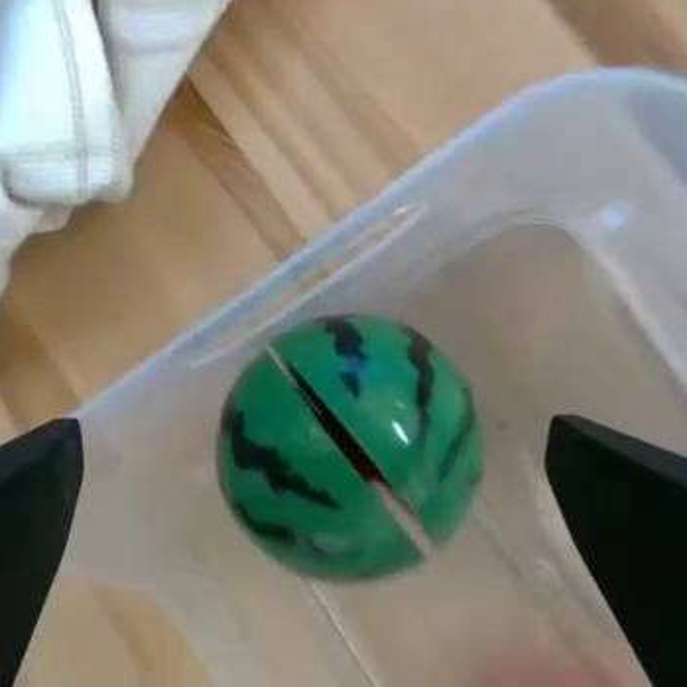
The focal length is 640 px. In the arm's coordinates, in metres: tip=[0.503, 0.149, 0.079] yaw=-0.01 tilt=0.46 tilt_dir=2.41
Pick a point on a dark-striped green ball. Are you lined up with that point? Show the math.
Dark-striped green ball: at (353, 447)
Where the gripper would land: (347, 426)
Gap right in the image ≈ 0.001 m
Gap up in the image ≈ -0.004 m
Image right, in the arm's axes = (cos(yaw), sin(yaw)) = (cos(-0.01), sin(-0.01)) = (1.000, -0.010)
Image up, in the arm's axes = (-sin(yaw), cos(yaw)) = (0.010, 1.000)
Move = gap right · image right + gap up · image up = 0.001 · (1.000, -0.010) + (-0.004) · (0.010, 1.000) = (0.001, -0.004) m
Target = tip + move = (0.503, 0.149) + (0.001, -0.004) = (0.504, 0.145) m
Distance to move = √(0.001² + (-0.004)²) = 0.004 m
Lined up (within 0.02 m)? 0.004 < 0.02, so yes
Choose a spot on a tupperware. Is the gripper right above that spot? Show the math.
Tupperware: at (644, 158)
Where the gripper would land: (347, 426)
Gap right in the image ≈ 0.061 m
Gap up in the image ≈ 0.062 m
Image right, in the arm's axes = (cos(yaw), sin(yaw)) = (cos(-0.01), sin(-0.01)) = (1.000, -0.010)
Image up, in the arm's axes = (-sin(yaw), cos(yaw)) = (0.010, 1.000)
Move = gap right · image right + gap up · image up = 0.061 · (1.000, -0.010) + 0.062 · (0.010, 1.000) = (0.062, 0.061) m
Target = tip + move = (0.503, 0.149) + (0.062, 0.061) = (0.565, 0.210) m
Distance to move = √(0.062² + 0.061²) = 0.087 m
Lined up (within 0.02 m)? 0.087 ≥ 0.02, so no
